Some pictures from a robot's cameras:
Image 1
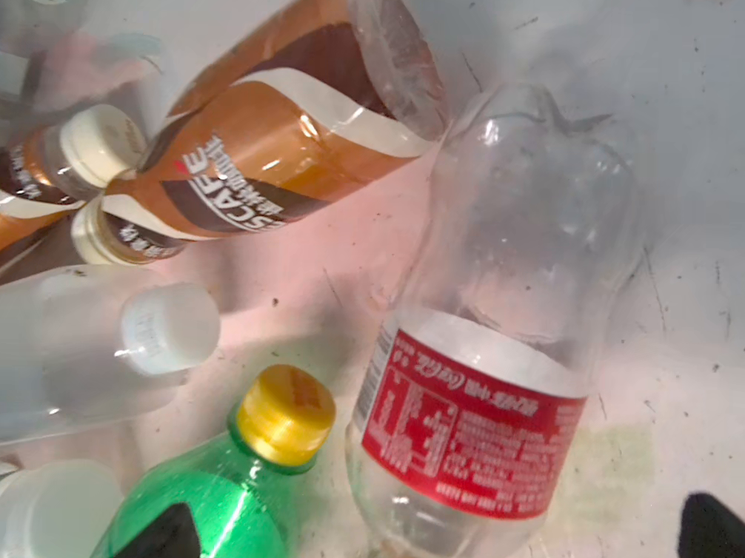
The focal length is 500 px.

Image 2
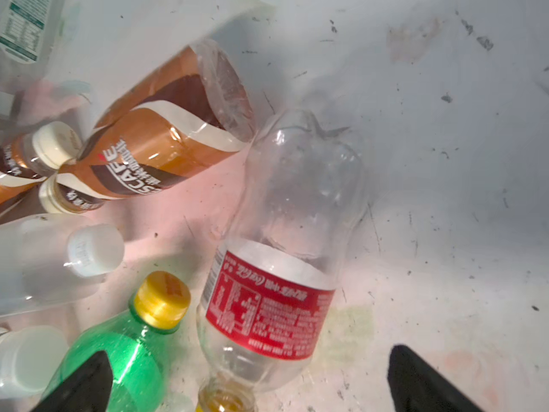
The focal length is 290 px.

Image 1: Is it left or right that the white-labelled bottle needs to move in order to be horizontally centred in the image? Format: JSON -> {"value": "right"}
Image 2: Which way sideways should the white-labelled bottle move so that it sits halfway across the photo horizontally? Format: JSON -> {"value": "right"}
